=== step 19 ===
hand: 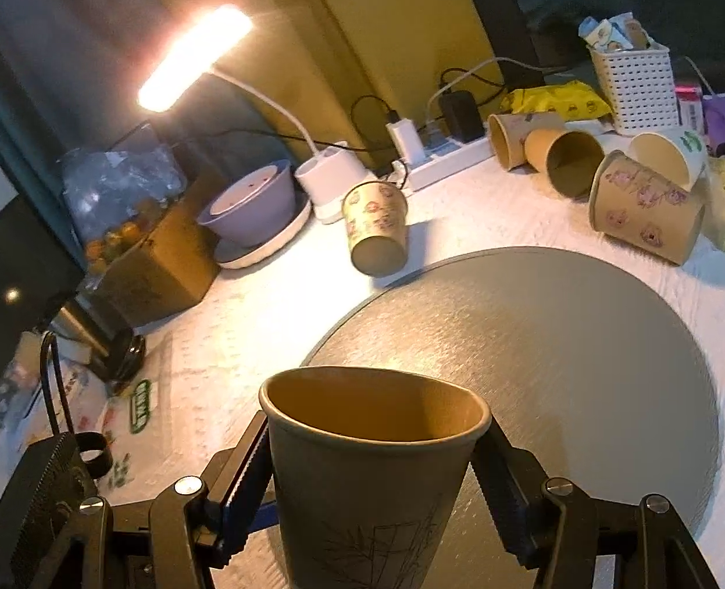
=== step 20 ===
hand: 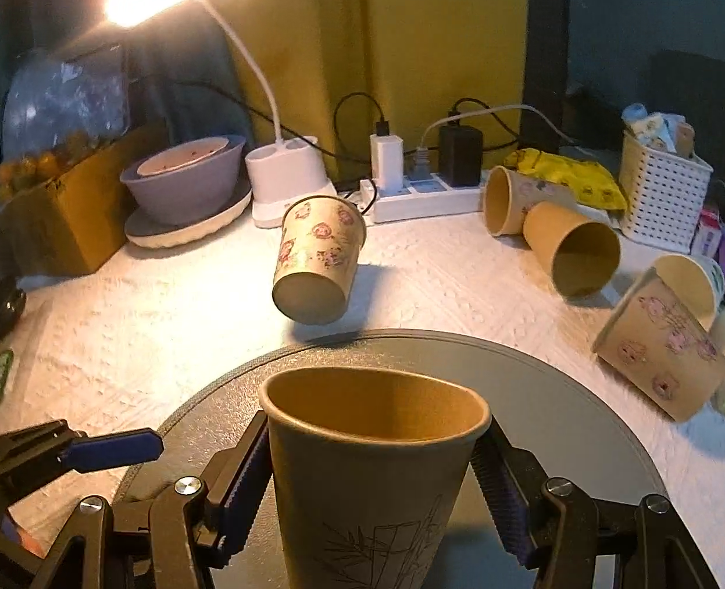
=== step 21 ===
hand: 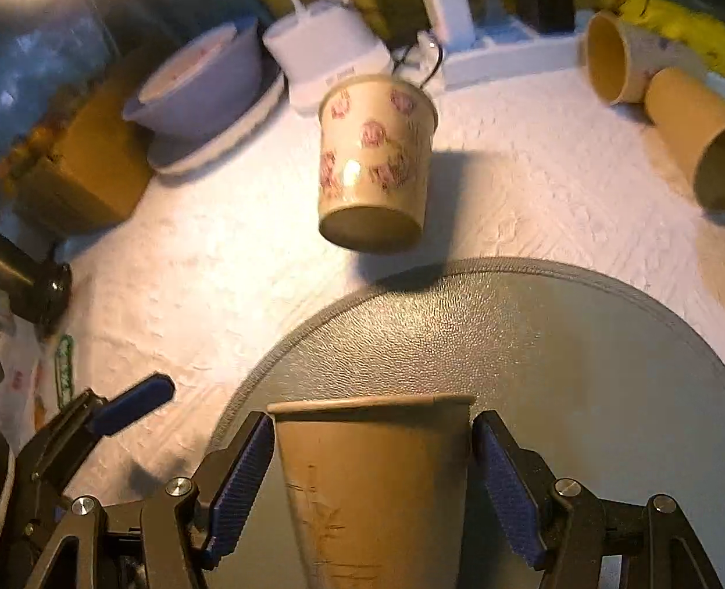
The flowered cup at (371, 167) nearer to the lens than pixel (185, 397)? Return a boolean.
True
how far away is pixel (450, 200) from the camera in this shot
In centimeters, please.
Roughly 20.2 cm.
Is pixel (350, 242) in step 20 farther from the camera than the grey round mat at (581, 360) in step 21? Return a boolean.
True
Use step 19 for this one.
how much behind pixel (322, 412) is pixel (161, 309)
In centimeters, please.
Roughly 39.2 cm.
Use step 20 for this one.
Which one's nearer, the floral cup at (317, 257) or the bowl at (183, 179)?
The floral cup.
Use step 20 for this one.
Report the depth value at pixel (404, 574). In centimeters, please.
Roughly 8.3 cm.
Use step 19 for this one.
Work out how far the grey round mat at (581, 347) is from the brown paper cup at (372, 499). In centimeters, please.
Roughly 18.4 cm.
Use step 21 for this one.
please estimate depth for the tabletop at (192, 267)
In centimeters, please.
Roughly 25.8 cm.
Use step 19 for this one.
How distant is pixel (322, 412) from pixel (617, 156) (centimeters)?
Roughly 27.0 cm.
